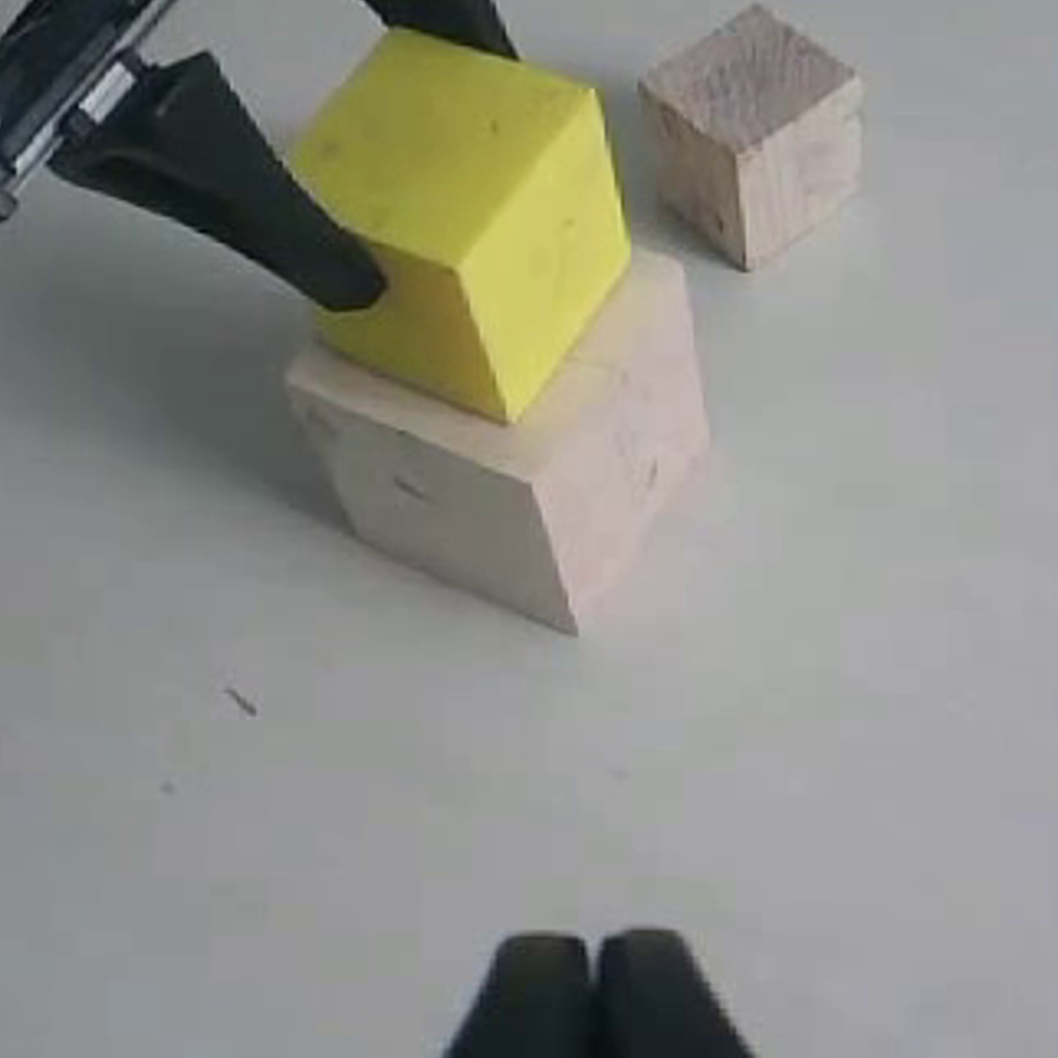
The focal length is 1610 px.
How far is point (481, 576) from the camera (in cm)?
46.5
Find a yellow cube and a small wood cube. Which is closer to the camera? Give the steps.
Yellow cube: at (464, 159), depth ~ 37.7 cm
Small wood cube: at (757, 110), depth ~ 49.4 cm
Comparison: 37.7 < 49.4
Closer: yellow cube
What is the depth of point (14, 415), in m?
0.549
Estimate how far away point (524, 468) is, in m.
0.401
